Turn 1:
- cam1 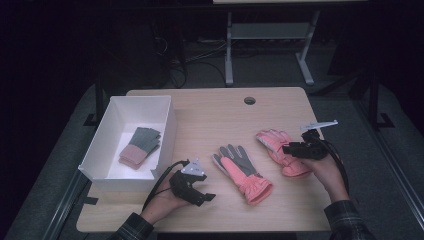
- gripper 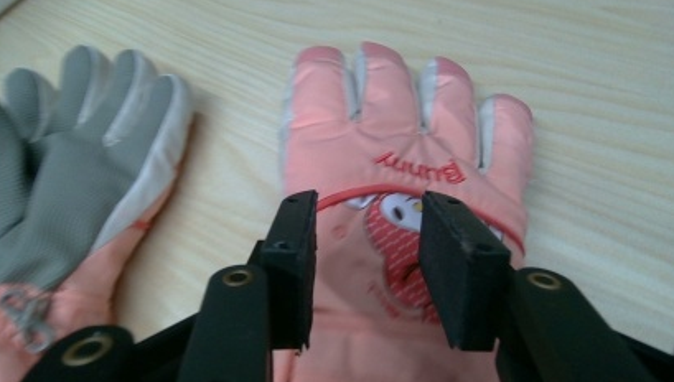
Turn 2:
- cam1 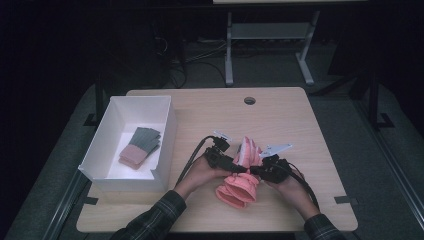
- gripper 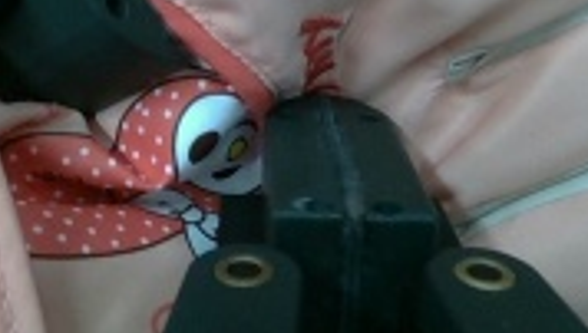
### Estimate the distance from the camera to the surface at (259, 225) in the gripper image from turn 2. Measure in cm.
8.8 cm

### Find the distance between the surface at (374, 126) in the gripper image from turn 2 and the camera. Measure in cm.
9.2 cm

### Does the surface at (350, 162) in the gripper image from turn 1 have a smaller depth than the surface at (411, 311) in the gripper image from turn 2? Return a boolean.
False

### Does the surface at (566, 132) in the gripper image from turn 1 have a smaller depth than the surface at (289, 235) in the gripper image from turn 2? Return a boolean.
False

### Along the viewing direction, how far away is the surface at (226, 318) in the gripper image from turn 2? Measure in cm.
6.4 cm

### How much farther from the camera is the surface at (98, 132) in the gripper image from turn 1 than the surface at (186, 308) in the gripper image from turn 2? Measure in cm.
11.8 cm

